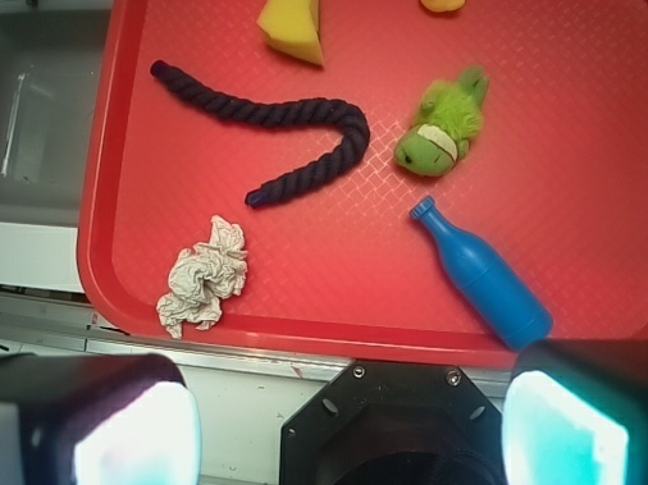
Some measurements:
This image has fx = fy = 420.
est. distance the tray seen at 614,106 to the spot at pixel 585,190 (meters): 0.068
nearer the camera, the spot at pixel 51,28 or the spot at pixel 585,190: spot at pixel 585,190
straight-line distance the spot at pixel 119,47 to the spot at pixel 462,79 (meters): 0.261
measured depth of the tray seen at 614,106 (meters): 0.291
